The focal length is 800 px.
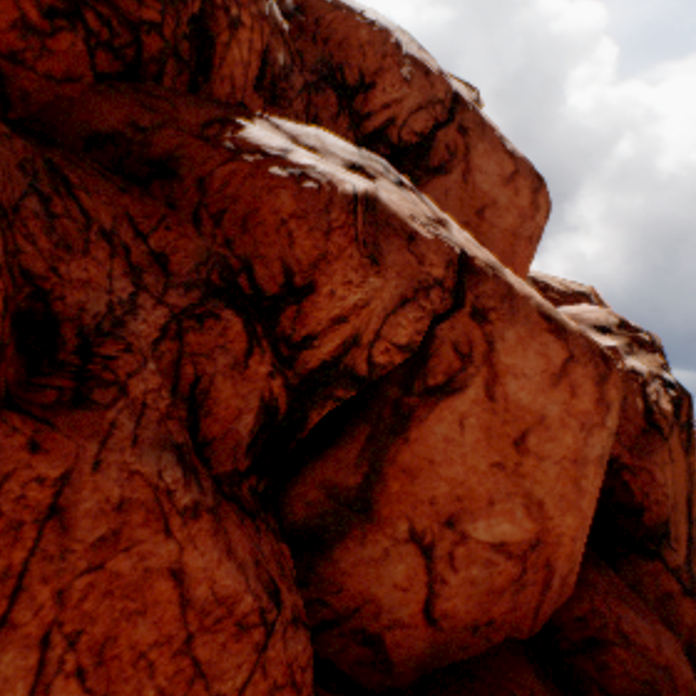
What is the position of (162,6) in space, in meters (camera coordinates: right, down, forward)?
(-4.10, -7.64, 17.79)

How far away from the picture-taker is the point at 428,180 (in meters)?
33.3

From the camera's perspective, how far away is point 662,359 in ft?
125

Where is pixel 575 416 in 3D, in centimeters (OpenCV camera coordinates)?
(651, 192, 2249)

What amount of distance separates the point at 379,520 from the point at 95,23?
1265 cm

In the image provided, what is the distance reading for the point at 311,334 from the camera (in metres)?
16.4

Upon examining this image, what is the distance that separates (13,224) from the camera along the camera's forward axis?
10892 mm

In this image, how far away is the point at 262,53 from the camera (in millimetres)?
22815

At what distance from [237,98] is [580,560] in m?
16.4

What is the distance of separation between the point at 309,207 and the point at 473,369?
670 centimetres

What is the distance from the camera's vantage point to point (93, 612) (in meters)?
11.2

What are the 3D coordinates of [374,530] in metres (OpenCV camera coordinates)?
(0.66, 4.36, 19.10)

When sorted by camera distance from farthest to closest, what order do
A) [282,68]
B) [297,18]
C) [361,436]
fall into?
[297,18] → [282,68] → [361,436]

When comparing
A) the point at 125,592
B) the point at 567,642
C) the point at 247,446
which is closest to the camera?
the point at 125,592

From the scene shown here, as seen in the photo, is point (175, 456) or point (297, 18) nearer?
point (175, 456)

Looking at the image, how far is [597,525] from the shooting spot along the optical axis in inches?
1147

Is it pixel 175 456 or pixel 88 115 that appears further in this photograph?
pixel 88 115

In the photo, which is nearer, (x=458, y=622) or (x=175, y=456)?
(x=175, y=456)

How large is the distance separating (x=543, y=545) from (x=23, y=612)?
1458cm

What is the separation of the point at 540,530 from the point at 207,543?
11279mm

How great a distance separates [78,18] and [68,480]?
10054 mm

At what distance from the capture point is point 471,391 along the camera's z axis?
20.3m

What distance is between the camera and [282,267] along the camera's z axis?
1606 cm
